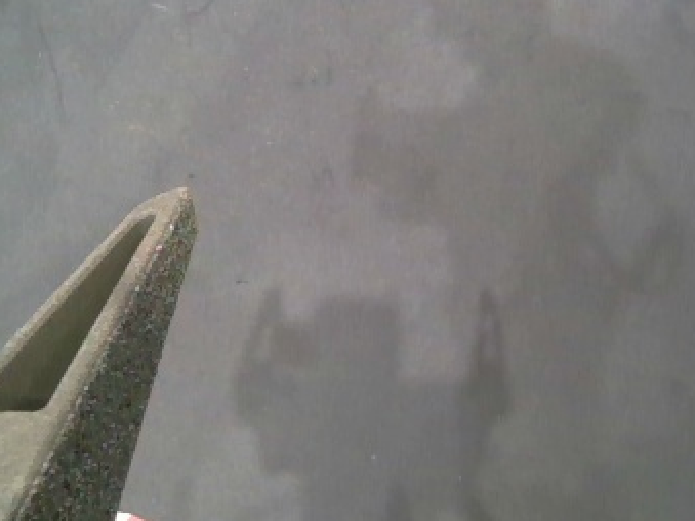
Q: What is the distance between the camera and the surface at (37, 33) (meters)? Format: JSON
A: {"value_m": 0.334}
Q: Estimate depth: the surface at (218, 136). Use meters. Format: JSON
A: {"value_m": 0.332}
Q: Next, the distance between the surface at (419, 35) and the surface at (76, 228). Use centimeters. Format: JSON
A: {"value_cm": 19.4}
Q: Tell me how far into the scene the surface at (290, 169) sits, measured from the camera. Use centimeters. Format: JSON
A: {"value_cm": 33.2}
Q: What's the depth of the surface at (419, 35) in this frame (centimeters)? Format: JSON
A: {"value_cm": 33.3}
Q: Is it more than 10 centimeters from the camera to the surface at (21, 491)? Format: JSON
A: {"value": false}
